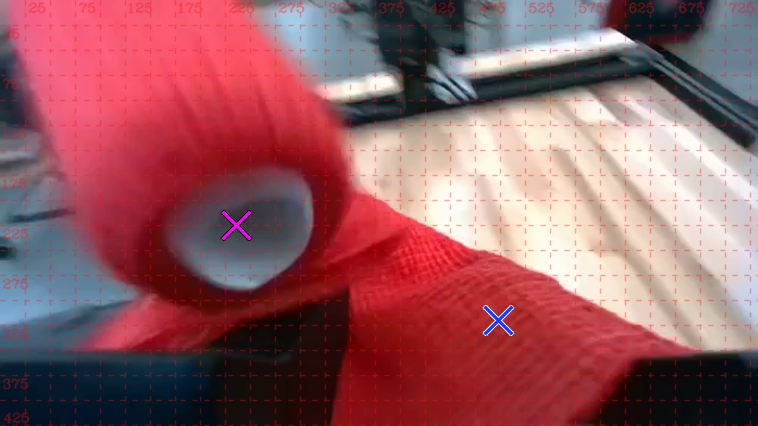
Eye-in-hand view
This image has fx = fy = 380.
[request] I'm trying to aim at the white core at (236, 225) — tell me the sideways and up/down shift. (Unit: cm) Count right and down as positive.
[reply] [-3.6, -2.9]
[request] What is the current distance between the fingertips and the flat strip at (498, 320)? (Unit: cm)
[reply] 2.9
